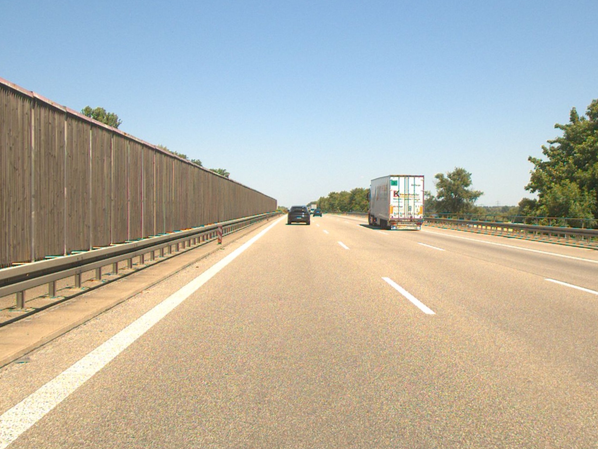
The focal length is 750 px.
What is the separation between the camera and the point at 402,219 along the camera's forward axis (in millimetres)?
55086

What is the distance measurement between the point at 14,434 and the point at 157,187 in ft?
70.8

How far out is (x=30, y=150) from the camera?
45.6 ft

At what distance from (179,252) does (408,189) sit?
111ft

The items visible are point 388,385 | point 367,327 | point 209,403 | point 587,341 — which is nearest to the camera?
point 209,403

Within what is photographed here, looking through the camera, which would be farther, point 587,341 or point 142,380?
point 587,341

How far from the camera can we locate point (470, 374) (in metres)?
6.99

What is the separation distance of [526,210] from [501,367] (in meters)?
51.8

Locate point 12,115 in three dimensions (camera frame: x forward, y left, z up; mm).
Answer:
(13043, 4882, 1773)

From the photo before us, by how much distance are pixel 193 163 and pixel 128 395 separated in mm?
29782

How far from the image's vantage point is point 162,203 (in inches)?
1077

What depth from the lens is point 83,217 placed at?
17.3 meters

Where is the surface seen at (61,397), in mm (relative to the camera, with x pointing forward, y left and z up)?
(6142, 1891, -1311)

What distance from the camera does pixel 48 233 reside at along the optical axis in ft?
49.1

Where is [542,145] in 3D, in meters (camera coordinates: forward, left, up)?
(55.31, -18.16, 5.63)

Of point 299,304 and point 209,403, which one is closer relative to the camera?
point 209,403

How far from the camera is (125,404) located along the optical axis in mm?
5899

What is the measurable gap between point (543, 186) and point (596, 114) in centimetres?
599

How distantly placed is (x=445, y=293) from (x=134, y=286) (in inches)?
223

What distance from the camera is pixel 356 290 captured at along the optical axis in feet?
46.1

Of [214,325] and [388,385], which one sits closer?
[388,385]

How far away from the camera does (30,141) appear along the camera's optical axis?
549 inches

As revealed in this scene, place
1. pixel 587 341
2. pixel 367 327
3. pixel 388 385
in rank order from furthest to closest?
pixel 367 327 → pixel 587 341 → pixel 388 385
